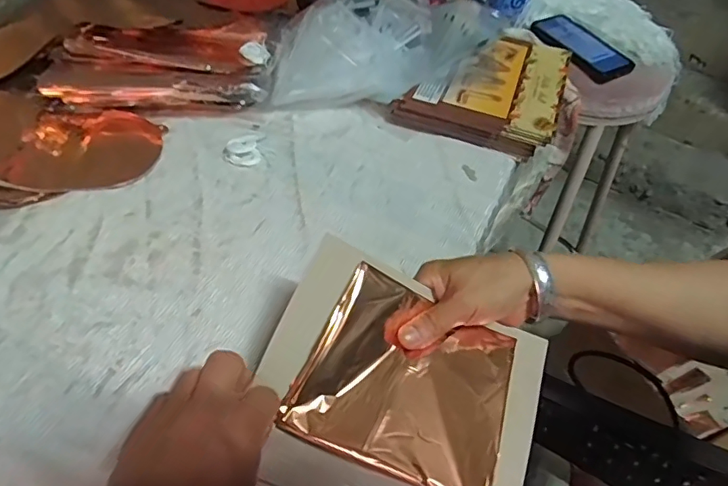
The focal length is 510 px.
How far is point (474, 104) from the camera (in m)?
0.606
